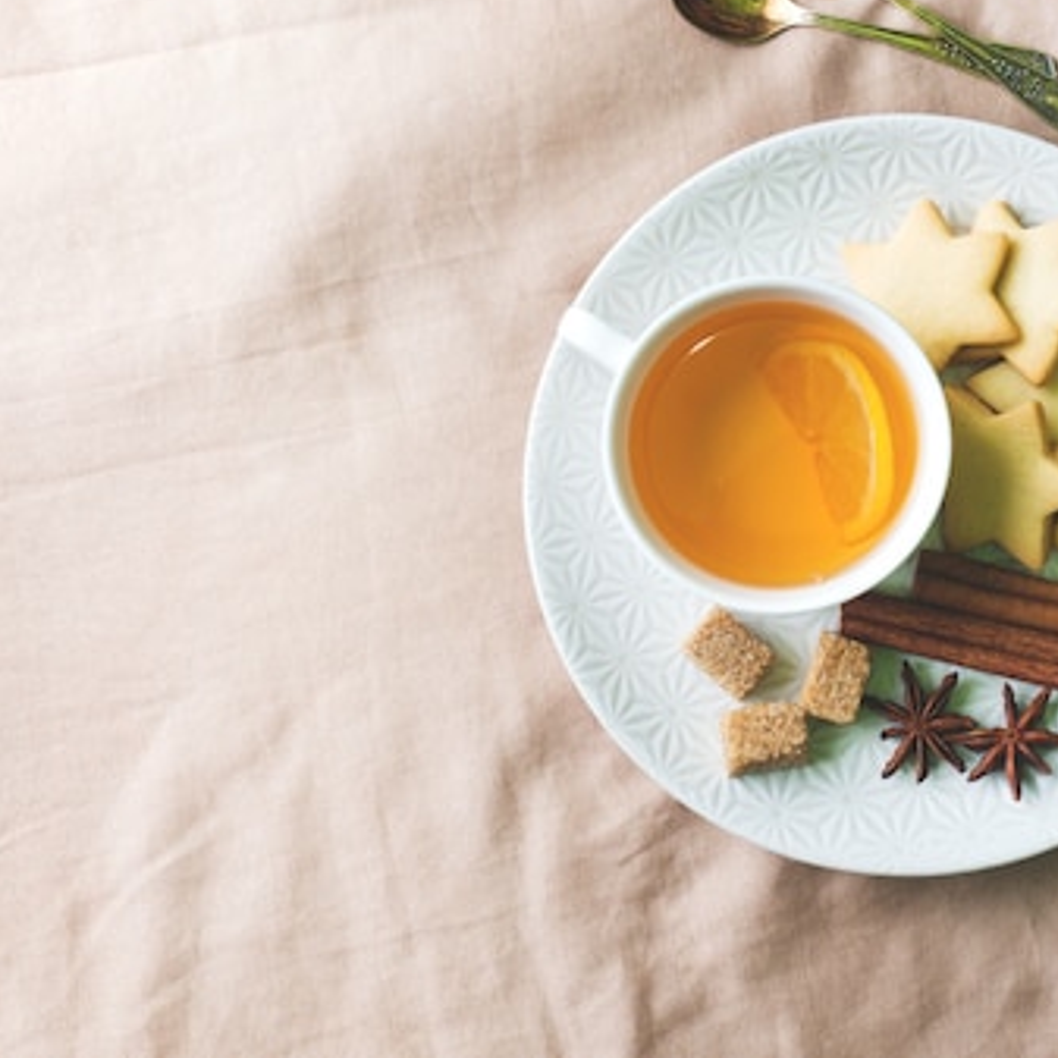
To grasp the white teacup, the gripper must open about 9 centimeters.
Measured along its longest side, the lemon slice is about 5 centimeters.
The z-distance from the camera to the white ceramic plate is 68 centimeters.
